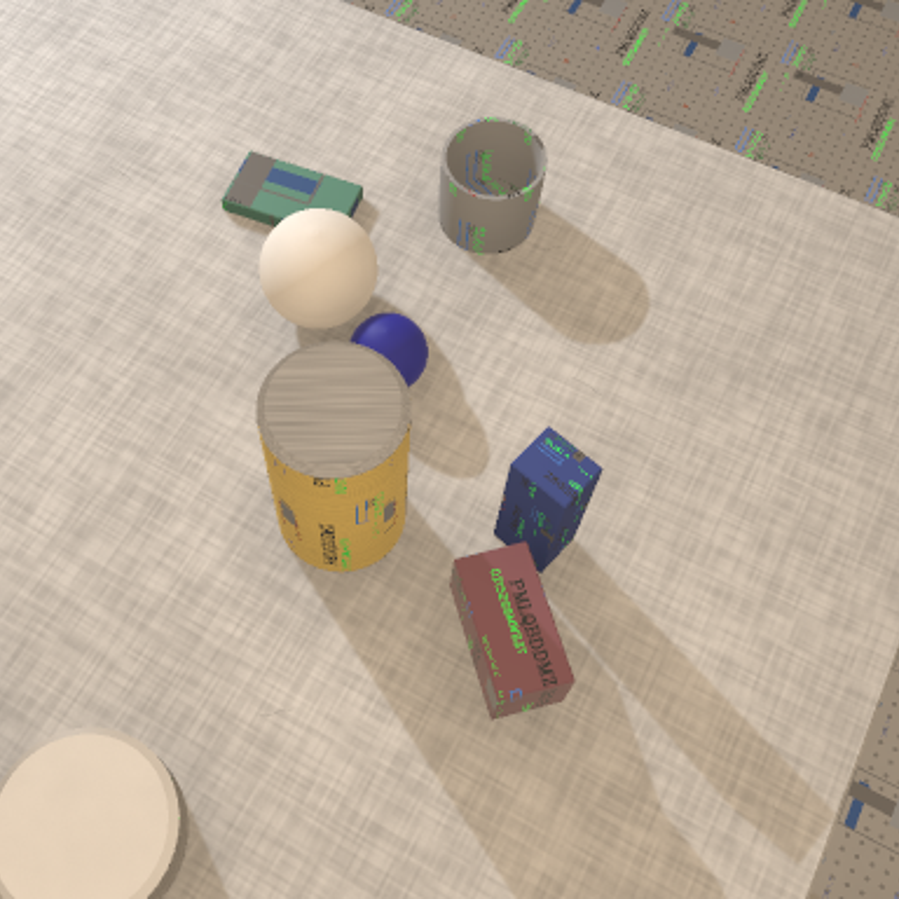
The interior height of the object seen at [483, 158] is 4.8 cm.
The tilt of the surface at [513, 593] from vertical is 90°.
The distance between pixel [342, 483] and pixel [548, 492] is 9.4 cm.
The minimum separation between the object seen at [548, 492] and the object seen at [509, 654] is 0.6 cm.
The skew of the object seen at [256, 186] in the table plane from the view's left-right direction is 20°.
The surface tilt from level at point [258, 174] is 0°.
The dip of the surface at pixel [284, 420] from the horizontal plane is 0°.
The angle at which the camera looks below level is 64°.
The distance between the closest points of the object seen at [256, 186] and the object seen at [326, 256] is 1.2 cm.
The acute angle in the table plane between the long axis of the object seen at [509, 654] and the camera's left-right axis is 74°.
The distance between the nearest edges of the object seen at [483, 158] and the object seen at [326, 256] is 5.3 cm.
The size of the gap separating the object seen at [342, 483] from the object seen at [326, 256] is 6.7 cm.
